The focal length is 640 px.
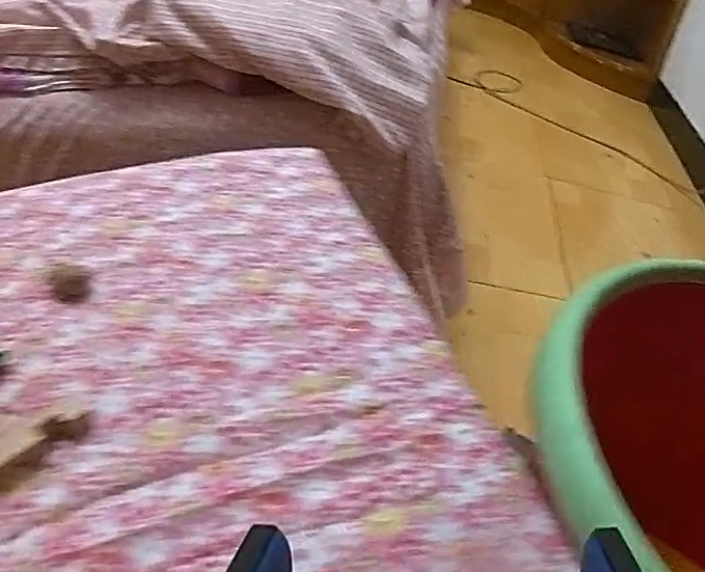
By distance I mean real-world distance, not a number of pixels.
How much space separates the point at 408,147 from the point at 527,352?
539 mm

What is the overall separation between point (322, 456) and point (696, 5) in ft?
7.375

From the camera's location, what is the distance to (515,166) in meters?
1.595

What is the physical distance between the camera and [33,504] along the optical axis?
0.195m

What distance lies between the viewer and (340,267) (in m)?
0.304

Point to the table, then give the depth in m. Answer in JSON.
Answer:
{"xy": [297, 354], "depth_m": 0.259}

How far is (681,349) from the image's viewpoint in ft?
1.098

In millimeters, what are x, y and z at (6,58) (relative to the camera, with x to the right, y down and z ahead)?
(-445, -299, 693)

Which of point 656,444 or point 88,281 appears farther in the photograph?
point 656,444

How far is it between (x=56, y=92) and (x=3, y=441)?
0.611 meters

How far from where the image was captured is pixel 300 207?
13.49 inches

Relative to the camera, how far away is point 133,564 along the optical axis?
18.3 cm

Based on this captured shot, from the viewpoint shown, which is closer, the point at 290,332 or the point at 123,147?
the point at 290,332

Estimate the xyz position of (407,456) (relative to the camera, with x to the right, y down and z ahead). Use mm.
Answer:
(19, 61, 224)

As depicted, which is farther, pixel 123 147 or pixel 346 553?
pixel 123 147

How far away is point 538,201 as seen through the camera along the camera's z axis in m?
1.475

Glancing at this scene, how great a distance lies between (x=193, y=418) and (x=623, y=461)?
0.980 feet

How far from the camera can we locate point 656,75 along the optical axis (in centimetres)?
210.0
